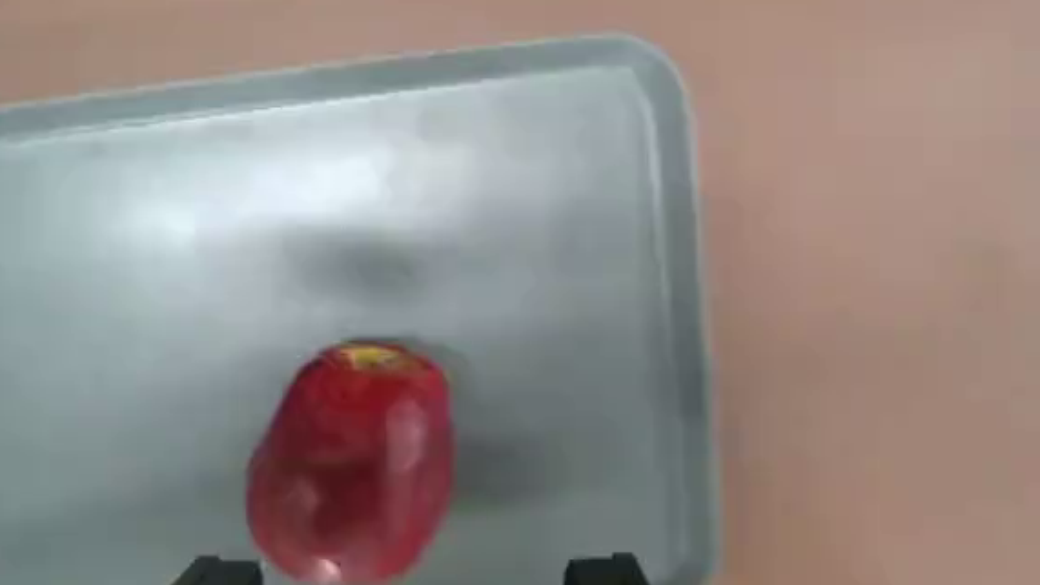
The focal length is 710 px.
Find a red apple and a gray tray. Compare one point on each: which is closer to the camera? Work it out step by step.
Red apple: at (354, 461), depth ~ 23.8 cm
Gray tray: at (638, 268), depth ~ 29.8 cm
Depths: 23.8 < 29.8
Closer: red apple
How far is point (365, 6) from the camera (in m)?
0.266
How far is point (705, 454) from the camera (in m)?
0.318
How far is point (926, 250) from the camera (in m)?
0.315
